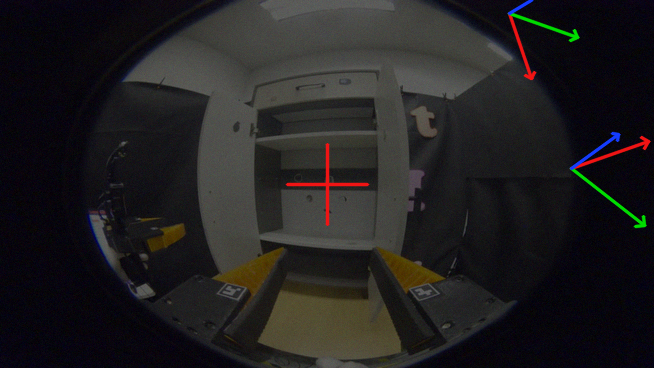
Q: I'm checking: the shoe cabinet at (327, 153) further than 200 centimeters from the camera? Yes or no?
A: No.
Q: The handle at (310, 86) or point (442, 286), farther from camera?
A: The handle at (310, 86), by depth.
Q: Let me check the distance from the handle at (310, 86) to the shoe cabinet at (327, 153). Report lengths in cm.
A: Around 39 centimeters, point to point.
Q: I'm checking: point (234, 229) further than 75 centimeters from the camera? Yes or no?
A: No.
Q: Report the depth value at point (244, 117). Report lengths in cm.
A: Approximately 50 centimeters.
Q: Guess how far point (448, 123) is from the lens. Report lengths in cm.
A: Maybe 91 centimeters.
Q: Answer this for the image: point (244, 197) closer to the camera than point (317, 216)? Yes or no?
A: Yes.
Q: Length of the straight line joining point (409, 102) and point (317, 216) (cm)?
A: 114 centimeters
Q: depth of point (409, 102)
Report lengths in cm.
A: I'd say 97 centimeters.
